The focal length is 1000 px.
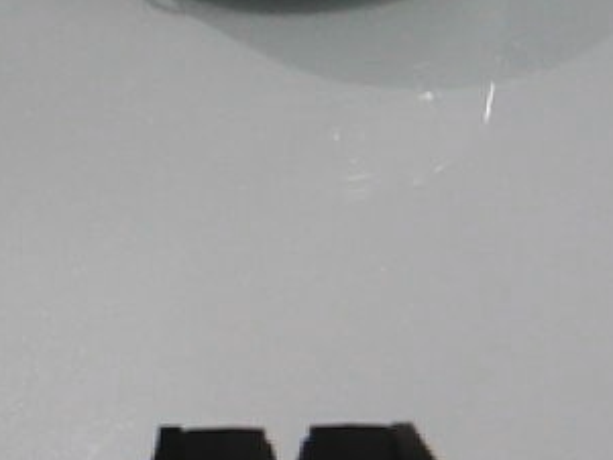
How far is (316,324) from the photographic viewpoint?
39.7 cm

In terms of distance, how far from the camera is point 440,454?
0.35 meters

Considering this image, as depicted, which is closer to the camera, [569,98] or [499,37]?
[569,98]

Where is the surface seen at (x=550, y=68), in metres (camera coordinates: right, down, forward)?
(0.129, -0.085, 0.534)

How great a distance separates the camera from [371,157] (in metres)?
0.48

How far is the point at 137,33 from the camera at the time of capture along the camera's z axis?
0.58 m

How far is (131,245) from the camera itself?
0.44 meters

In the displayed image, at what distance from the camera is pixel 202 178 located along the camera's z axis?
0.47m

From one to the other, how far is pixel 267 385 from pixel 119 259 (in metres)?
0.10

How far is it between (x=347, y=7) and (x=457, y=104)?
118 mm

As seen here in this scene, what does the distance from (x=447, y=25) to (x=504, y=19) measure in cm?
3.2

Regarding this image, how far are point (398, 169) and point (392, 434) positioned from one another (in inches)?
14.20

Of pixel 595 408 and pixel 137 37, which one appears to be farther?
pixel 137 37

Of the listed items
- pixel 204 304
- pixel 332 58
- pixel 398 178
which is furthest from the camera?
pixel 332 58

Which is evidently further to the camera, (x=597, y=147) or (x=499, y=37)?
(x=499, y=37)

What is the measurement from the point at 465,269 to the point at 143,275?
0.446ft

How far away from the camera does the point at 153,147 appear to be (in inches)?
19.53

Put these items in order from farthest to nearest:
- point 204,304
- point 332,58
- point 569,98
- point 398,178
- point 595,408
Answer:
point 332,58 → point 569,98 → point 398,178 → point 204,304 → point 595,408

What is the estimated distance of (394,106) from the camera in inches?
20.18

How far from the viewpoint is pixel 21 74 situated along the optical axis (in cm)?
55.6

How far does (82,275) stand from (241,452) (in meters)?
0.33

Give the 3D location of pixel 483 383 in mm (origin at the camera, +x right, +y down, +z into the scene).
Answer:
(66, 57, 376)

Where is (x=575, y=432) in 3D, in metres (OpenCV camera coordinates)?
(0.096, 0.072, 0.363)
